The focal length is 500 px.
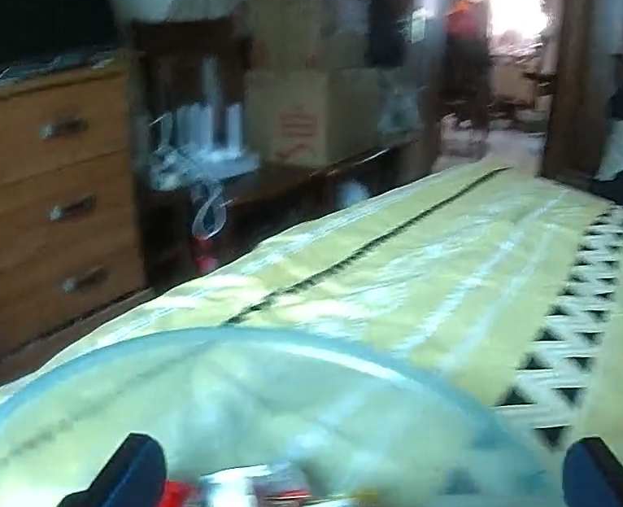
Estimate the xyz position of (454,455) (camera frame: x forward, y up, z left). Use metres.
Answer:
(0.397, -0.175, -0.123)

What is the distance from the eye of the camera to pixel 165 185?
130.1 centimetres

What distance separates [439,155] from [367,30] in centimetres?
171.7

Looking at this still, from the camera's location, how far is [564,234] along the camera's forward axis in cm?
89.6

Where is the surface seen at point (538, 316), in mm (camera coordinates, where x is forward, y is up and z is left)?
(628, -81, -309)

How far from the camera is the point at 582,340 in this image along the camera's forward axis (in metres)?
0.582

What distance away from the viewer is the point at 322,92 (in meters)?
1.559

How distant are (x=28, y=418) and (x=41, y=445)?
0.126 meters

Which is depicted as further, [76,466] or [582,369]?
[582,369]

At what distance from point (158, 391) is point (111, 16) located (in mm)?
1141

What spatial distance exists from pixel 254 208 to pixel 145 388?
102.5 cm

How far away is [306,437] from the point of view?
1.386 feet

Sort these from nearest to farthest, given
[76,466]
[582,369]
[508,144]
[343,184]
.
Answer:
[76,466]
[582,369]
[343,184]
[508,144]

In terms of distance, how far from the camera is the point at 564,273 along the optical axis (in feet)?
2.485

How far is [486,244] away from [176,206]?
873mm

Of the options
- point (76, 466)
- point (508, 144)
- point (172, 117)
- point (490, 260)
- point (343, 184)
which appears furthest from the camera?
point (508, 144)

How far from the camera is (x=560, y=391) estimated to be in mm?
489

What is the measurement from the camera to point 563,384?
50.1 cm

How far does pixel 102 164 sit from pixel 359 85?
101.1 cm

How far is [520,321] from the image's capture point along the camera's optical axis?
615 mm

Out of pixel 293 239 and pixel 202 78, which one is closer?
pixel 293 239

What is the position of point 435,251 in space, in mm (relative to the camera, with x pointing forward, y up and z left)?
(786, 4, -198)

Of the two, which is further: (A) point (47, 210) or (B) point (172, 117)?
(B) point (172, 117)
